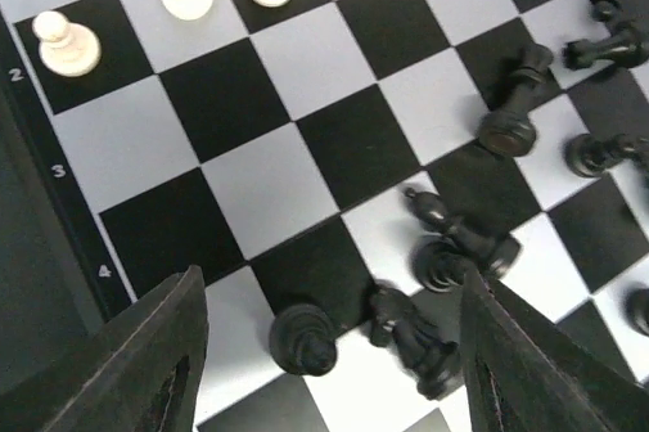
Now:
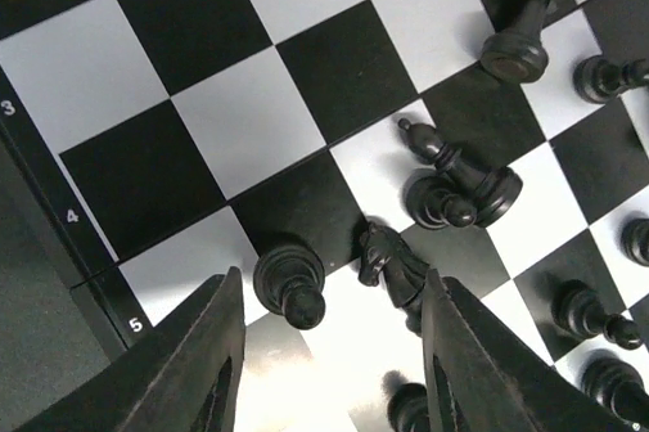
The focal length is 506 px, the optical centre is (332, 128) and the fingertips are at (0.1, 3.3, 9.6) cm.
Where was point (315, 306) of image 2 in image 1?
[328, 352]
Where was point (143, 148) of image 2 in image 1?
[173, 210]
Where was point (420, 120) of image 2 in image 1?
[425, 189]
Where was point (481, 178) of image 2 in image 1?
[482, 241]
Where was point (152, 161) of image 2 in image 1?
[180, 222]
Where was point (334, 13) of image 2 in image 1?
[347, 95]
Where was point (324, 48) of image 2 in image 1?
[337, 124]
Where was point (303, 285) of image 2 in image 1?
[316, 334]
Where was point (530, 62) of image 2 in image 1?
[520, 135]
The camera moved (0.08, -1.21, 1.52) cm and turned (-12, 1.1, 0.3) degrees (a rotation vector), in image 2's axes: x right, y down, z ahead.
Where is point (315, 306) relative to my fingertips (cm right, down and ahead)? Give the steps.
Match in image 1: (328, 352)
Lens distortion: small
Corrected for the turn = (328, 352) rotated by (12, -1.1, -0.3) degrees = (320, 235)
Parallax in y = 235 - 306 = -71 px
Pixels from centre = 235 - 128 = 107 px
Depth = (focal length * move down - pixels from centre * move ahead) / parallax = (506 * (-1.21) - 107 * 1.52) / (-71) = (-612.26 - 162.64) / (-71) = -774.9 / (-71) = 10.9 cm
Right of the camera = (x - centre x) * depth / focal length = (315 - 332) * 10.9 / 506 = -0.4 cm
Down from the camera = (y - centre y) * depth / focal length = (306 - 128) * 10.9 / 506 = 3.8 cm
Offset = (right, down, depth) - fingertips = (-0.4, 3.8, 10.9) - (0.1, 3.3, 9.6) = (-0.5, 0.5, 1.3) cm
If I closed now, would that point be between the fingertips? maybe
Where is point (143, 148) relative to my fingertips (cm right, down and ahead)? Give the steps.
Match in image 1: (173, 210)
Lens distortion: small
Corrected for the turn = (173, 210) rotated by (12, -1.1, -0.3) degrees = (164, 104)
Parallax in y = 104 - 148 = -44 px
Pixels from centre = 104 - 128 = -24 px
Depth = (focal length * move down - pixels from centre * move ahead) / parallax = (506 * (-1.21) - (-24) * 1.52) / (-44) = (-612.26 - (-36.48)) / (-44) = -575.78 / (-44) = 13.1 cm
Right of the camera = (x - centre x) * depth / focal length = (143 - 332) * 13.1 / 506 = -4.9 cm
Down from the camera = (y - centre y) * depth / focal length = (148 - 128) * 13.1 / 506 = 0.5 cm
Offset = (right, down, depth) - fingertips = (-4.9, 0.5, 13.1) - (0.1, 3.3, 9.6) = (-5.0, -2.8, 3.5) cm
If I closed now, would that point be between the fingertips? no
